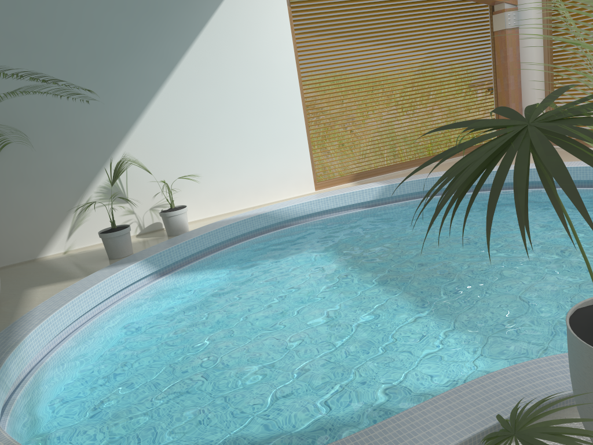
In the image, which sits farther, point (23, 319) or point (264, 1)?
point (264, 1)

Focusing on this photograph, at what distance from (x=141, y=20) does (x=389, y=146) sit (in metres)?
9.86

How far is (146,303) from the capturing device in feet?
18.8

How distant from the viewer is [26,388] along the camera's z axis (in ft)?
14.0

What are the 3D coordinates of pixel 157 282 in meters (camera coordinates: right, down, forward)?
(-1.73, 0.74, 6.37)

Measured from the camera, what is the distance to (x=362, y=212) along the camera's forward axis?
26.4 feet

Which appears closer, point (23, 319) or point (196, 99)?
point (23, 319)

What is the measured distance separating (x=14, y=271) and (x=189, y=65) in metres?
3.80

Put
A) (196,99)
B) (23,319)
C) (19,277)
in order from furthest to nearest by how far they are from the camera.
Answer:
(196,99) → (19,277) → (23,319)

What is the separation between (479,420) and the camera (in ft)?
8.28

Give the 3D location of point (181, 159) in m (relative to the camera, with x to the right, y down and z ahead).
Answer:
(-1.76, -0.96, 7.85)

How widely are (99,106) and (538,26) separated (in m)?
7.53

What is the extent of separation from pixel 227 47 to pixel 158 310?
14.1 ft

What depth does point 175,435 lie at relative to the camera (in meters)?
3.35

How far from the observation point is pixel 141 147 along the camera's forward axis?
7607 millimetres

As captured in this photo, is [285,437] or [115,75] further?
[115,75]

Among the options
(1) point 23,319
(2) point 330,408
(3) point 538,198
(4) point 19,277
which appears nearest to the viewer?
(2) point 330,408

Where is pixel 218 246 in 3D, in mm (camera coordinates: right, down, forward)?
(-1108, 342, 7307)

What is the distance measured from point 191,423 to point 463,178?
299 cm

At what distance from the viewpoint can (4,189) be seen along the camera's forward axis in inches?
277

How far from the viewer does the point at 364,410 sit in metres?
3.29

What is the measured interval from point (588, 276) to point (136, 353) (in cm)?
412

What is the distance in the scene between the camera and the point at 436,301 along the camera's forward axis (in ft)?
15.2
